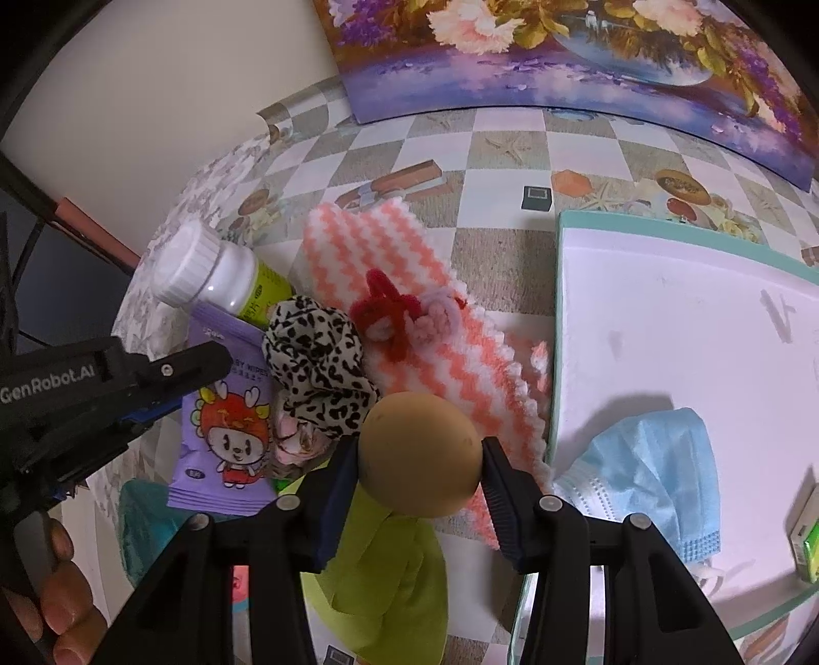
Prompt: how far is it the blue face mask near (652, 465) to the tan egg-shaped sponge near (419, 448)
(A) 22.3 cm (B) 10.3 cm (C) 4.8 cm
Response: B

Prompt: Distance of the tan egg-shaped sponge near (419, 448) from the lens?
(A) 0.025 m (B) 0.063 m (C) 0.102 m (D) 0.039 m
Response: C

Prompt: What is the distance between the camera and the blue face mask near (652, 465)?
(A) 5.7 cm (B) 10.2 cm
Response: B

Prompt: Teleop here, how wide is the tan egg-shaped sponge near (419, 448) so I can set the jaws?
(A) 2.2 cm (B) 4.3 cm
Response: B

